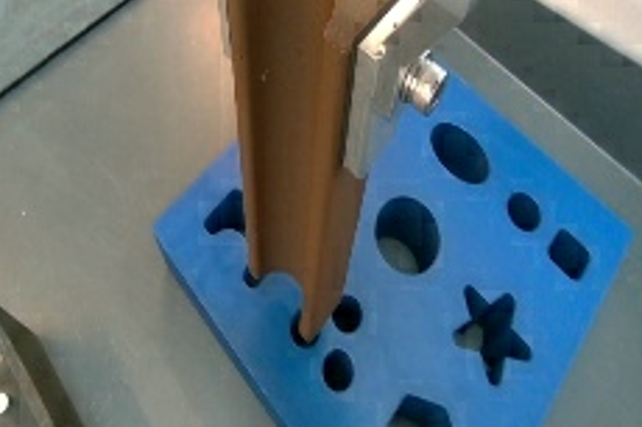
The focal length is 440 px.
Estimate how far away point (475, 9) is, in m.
0.40
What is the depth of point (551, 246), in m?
0.29
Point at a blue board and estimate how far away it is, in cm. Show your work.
Location: (470, 235)
Opposite edges: (267, 404), (580, 185)
Size in pixels = √((580 − 267)² + (404 − 185)²) = 382 px
Actual size ≈ 23.7 cm
Distance from the camera = focal length × actual size ÷ size in pixels = 440 × 23.7 ÷ 382 = 27.3 cm
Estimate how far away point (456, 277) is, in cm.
27.0
